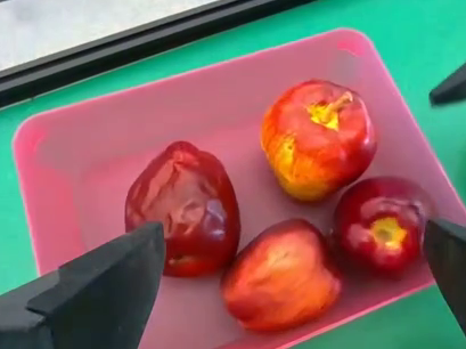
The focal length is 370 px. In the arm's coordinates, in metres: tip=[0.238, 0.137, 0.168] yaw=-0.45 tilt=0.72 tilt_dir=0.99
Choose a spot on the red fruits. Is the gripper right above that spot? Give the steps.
Red fruits: pixel (318, 139)
Spot straight below the gripper: (254, 281)
Error right in the picture ≈ 0.037 m
Error up in the picture ≈ 0.082 m
Picture right, in the arm's axes = (cos(yaw), sin(yaw)) = (cos(-0.45), sin(-0.45)) = (0.900, -0.435)
Picture up, in the arm's axes = (-sin(yaw), cos(yaw)) = (0.435, 0.900)
Move = error right × picture right + error up × picture up = 0.037 × (0.900, -0.435) + 0.082 × (0.435, 0.900) = (0.069, 0.058) m
Goal = tip + move = (0.238, 0.137) + (0.069, 0.058) = (0.307, 0.195) m
Distance to move = √(0.069² + 0.058²) = 0.090 m
Lined up (within 0.02 m)? 0.090 ≥ 0.02, so no
